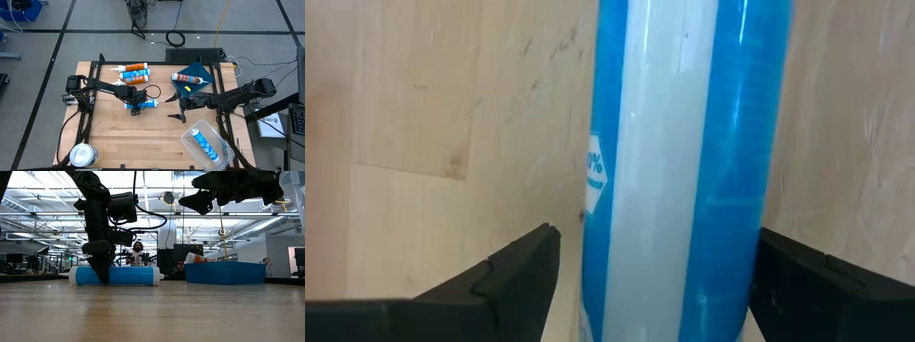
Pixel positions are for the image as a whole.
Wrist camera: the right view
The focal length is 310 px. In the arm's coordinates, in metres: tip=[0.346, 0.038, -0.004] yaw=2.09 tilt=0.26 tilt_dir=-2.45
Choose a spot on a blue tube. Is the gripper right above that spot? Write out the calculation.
Blue tube: at (685, 170)
Where the gripper would land: (641, 227)
Gap right in the image ≈ 0.008 m
Gap up in the image ≈ 0.024 m
Image right, in the arm's axes = (cos(yaw), sin(yaw)) = (cos(2.09), sin(2.09)) = (-0.496, 0.868)
Image up, in the arm's axes = (-sin(yaw), cos(yaw)) = (-0.868, -0.496)
Move = gap right * image right + gap up * image up = 0.008 * (-0.496, 0.868) + 0.024 * (-0.868, -0.496) = (-0.025, -0.005) m
Target = tip + move = (0.346, 0.038) + (-0.025, -0.005) = (0.321, 0.033) m
Length of the move = sqrt((-0.025)^2 + (-0.005)^2) = 0.025 m
Lined up (within 0.02 m)? 0.025 >= 0.02, so no
